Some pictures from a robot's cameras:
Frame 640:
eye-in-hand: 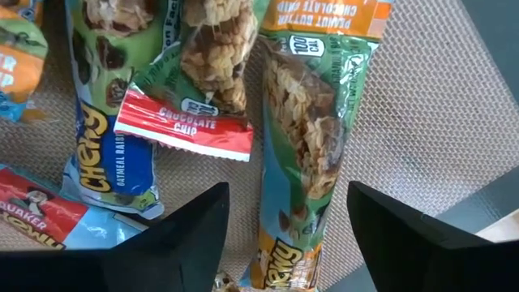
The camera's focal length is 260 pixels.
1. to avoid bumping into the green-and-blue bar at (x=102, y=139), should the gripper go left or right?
right
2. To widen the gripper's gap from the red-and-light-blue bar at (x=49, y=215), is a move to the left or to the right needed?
right
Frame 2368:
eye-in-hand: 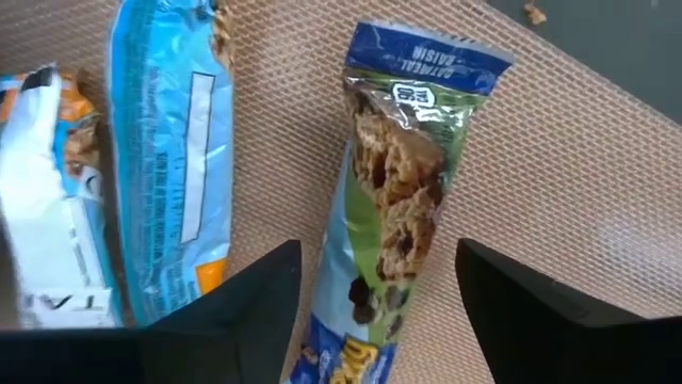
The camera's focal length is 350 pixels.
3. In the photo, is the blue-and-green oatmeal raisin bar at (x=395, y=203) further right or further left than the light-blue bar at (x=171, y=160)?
right
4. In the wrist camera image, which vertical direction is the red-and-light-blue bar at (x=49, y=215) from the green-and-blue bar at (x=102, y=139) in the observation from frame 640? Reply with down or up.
down
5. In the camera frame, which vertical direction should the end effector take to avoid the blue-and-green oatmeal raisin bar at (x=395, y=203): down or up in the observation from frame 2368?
down
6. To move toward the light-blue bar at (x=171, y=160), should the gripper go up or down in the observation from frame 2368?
up
